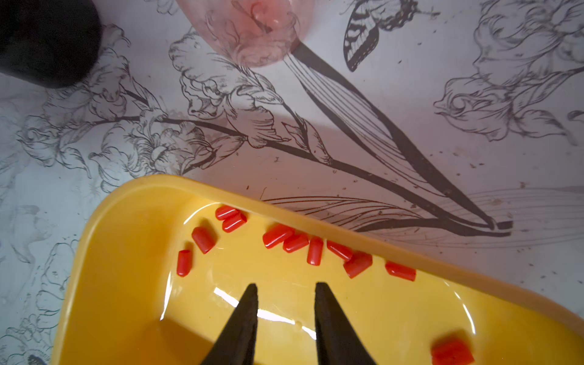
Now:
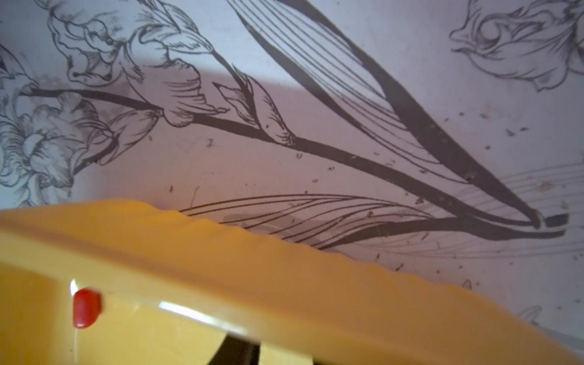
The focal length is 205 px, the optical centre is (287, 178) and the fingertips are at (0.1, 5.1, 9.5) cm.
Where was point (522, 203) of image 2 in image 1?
[481, 212]
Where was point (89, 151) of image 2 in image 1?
[195, 159]
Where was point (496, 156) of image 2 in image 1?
[464, 180]
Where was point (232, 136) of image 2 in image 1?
[291, 156]
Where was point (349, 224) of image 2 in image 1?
[366, 218]
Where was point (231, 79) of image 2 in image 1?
[293, 121]
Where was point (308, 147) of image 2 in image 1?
[341, 166]
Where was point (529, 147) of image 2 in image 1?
[485, 176]
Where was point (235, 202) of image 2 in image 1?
[290, 199]
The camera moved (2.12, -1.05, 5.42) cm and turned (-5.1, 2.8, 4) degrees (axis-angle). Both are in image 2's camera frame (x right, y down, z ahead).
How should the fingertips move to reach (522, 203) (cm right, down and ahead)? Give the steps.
Same point in image 1: (481, 212)
Lens distortion: small
Without the rotation = (481, 212) rotated by (5.1, -2.8, -4) degrees = (463, 180)
Shift in x = 463 - 522 = -59 px
Pixels from centre = 463 - 287 = 176 px
Depth = (focal length * move right - pixels from centre * move ahead) / shift = (205 * 2.12 - 176 * 5.42) / (-59) = (434.6 - 953.92) / (-59) = -519.32 / (-59) = 8.8 cm
Right of the camera = (x - centre x) * depth / focal length = (522 - 287) * 8.8 / 205 = 10.1 cm
Down from the camera = (y - centre y) * depth / focal length = (203 - 178) * 8.8 / 205 = 1.1 cm
Offset = (right, down, depth) - fingertips = (10.1, 1.1, 8.8) - (0.1, 5.1, 9.5) = (10.0, -4.0, -0.7) cm
Would closing now pinch that exact spot? no
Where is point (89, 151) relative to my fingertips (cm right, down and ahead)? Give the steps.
Same point in image 1: (195, 159)
Lens distortion: small
Without the rotation = (195, 159) rotated by (5.1, -2.8, -4) degrees = (180, 147)
Shift in x = 180 - 89 = 91 px
Pixels from centre = 180 - 287 = -107 px
Depth = (focal length * move right - pixels from centre * move ahead) / shift = (205 * 2.12 - (-107) * 5.42) / 91 = (434.6 - (-579.94)) / 91 = 1014.54 / 91 = 11.1 cm
Right of the camera = (x - centre x) * depth / focal length = (89 - 287) * 11.1 / 205 = -10.7 cm
Down from the camera = (y - centre y) * depth / focal length = (151 - 178) * 11.1 / 205 = -1.5 cm
Offset = (right, down, depth) - fingertips = (-10.7, -1.5, 11.1) - (0.1, 5.1, 9.5) = (-10.8, -6.6, 1.6) cm
Would closing now pinch that exact spot? no
